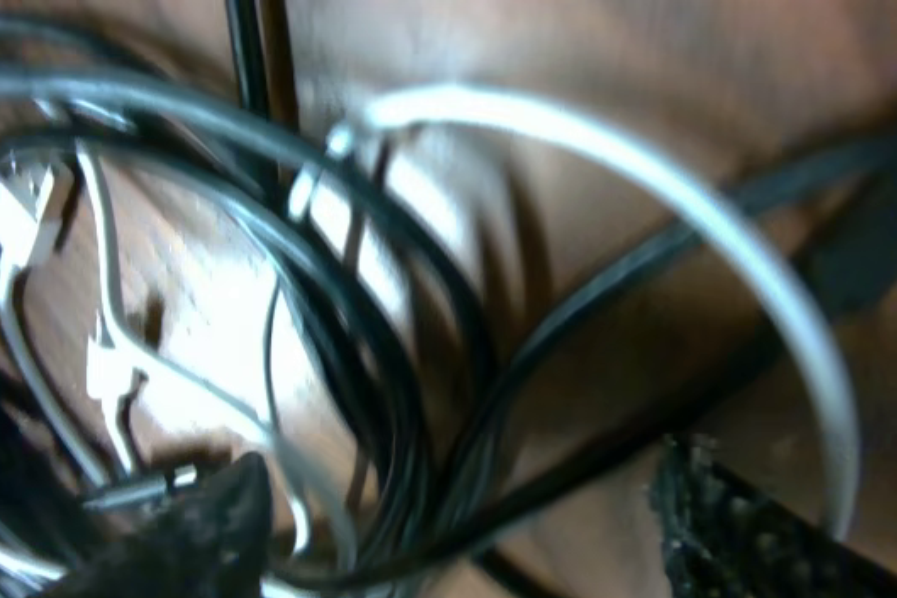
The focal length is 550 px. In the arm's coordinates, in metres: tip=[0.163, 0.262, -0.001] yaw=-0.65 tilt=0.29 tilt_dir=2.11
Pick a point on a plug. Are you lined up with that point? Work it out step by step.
Plug: at (27, 195)
Spot straight below the gripper: (466, 467)
Offset right in the picture ≈ -0.096 m
Offset up in the picture ≈ 0.048 m
Picture right, in the arm's axes = (cos(yaw), sin(yaw)) = (cos(-0.65), sin(-0.65)) = (0.796, -0.605)
Picture up, in the arm's axes = (-sin(yaw), cos(yaw)) = (0.605, 0.796)
Move = offset right * picture right + offset up * picture up = -0.096 * (0.796, -0.605) + 0.048 * (0.605, 0.796) = (-0.047, 0.096) m
Target = tip + move = (0.163, 0.262) + (-0.047, 0.096) = (0.116, 0.358) m
Distance to move = sqrt((-0.047)^2 + 0.096^2) = 0.107 m
Lined up (within 0.02 m)? 0.107 >= 0.02, so no
